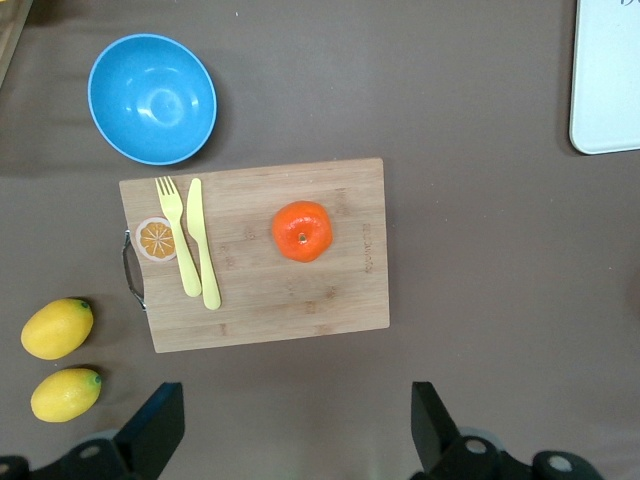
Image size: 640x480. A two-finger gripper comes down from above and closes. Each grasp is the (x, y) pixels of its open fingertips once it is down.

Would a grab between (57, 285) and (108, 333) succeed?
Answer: No

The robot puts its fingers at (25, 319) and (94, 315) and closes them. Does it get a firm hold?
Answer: Yes

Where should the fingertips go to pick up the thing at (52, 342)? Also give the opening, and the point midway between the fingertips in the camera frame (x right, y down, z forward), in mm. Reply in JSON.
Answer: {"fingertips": [[37, 301], [88, 348]], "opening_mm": 86, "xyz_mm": [-335, 105, 496]}

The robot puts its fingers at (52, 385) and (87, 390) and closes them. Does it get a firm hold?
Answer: No

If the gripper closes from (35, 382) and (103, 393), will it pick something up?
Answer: Yes

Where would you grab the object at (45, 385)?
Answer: [[47, 368], [95, 409]]

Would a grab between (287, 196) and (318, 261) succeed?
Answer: Yes

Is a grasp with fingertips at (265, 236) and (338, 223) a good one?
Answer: Yes

